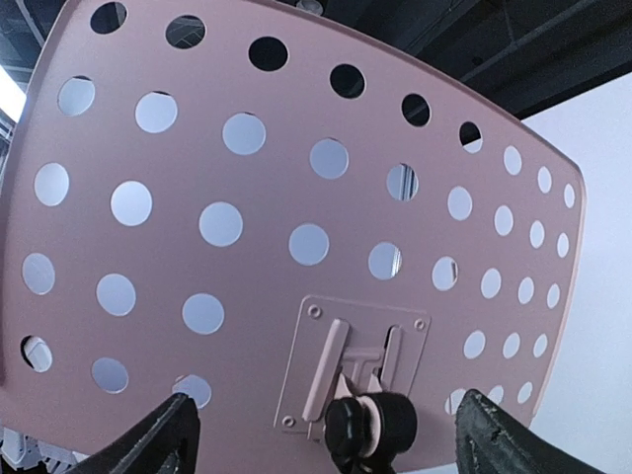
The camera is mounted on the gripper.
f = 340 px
Question: I'm wondering how far the point at column 260, row 171 is from the point at column 382, row 309. (Unit: centimetres) Format: JSON
Answer: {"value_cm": 9.8}

Question: Is the gap between the camera and the point at column 382, row 309 smaller than 11 centimeters? Format: JSON
Answer: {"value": false}

Question: Please tell me whether the point at column 389, row 329 or the point at column 260, row 171 is farther from the camera. Format: JSON
Answer: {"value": "point at column 389, row 329"}

Question: From the camera, how far is the point at column 52, row 112, in centimetres? Format: JSON
Answer: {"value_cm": 12.0}

Question: Estimate depth: the point at column 107, row 70. (Unit: centimetres) Format: JSON
Answer: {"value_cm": 12.8}

Question: So how far away from us is the point at column 405, row 341 in this picture, in centimetres? Format: JSON
Answer: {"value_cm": 18.5}

Question: Find the distance between the point at column 282, row 38 and the camera. (Unit: centimetres) Format: JSON
Answer: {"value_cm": 15.7}

Question: Measure the point at column 389, row 329 to the point at column 282, row 38, straight line. (Unit: centimetres) Format: JSON
Answer: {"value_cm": 17.0}

